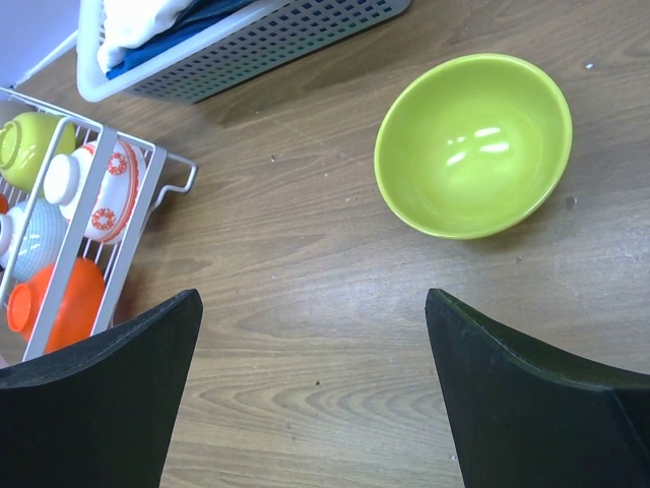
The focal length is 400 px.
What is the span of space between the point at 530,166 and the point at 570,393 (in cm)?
21.5

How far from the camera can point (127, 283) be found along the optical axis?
0.475 meters

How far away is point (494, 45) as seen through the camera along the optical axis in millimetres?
289

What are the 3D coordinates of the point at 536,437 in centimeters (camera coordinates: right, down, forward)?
(3.7, 3.4, 7.0)

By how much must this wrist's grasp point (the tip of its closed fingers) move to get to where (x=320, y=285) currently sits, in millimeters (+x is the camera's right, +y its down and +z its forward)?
(0, 13, 188)

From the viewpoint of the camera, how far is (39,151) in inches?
18.28

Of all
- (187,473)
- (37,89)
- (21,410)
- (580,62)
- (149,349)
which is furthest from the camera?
(37,89)

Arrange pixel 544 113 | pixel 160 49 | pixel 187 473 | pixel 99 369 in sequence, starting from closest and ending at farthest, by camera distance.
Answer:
pixel 99 369 → pixel 544 113 → pixel 160 49 → pixel 187 473

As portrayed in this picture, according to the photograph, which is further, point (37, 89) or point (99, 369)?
point (37, 89)

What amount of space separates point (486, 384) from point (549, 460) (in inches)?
0.98

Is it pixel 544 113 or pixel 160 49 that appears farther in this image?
pixel 160 49

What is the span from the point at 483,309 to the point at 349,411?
129 mm

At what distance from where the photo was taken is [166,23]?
30.2 cm

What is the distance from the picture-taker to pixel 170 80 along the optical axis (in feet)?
1.221

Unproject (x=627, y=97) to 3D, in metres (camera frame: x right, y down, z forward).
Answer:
(0.184, -0.092, 0.242)

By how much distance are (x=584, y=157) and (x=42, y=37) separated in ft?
2.651

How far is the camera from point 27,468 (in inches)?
2.61

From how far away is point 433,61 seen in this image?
1.023ft

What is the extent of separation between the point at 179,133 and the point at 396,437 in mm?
391

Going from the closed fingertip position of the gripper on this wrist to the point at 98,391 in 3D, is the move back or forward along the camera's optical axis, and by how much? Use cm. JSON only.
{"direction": "back", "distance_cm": 6.6}

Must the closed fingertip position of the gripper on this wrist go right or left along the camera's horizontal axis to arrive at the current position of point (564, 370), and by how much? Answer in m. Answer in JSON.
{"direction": "right", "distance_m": 0.050}

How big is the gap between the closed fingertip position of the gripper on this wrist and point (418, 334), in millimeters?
163

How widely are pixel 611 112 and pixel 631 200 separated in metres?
0.057

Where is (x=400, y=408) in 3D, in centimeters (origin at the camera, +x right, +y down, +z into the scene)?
(5.3, 11.7, 28.8)

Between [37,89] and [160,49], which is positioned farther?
[37,89]

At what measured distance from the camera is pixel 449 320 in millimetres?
119

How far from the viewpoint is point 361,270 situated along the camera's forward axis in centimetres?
31.9
